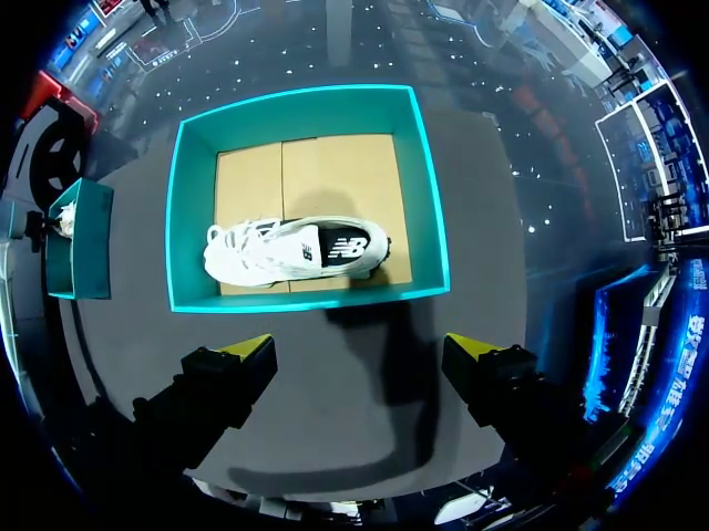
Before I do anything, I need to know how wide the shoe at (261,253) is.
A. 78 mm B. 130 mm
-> A
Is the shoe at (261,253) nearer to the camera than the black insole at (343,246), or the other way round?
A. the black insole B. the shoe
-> B
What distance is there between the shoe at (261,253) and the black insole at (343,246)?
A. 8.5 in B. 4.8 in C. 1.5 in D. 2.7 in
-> B
